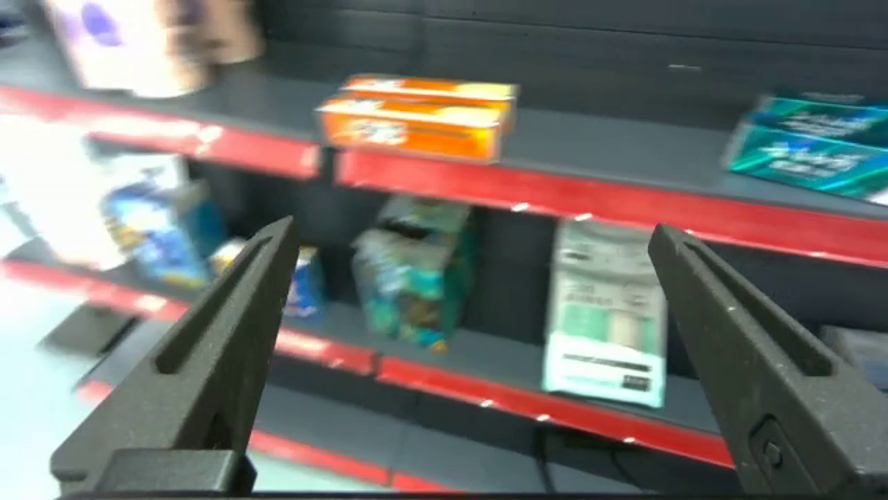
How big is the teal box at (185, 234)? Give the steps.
True size ≈ 21.3 cm
Opposite edges: (115, 236), (226, 234)
Size in pixels = sqrt((226 - 115)^2 + (236 - 234)^2) = 111 px
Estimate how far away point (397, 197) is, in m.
0.759
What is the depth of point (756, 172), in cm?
44.1
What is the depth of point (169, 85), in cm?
55.2
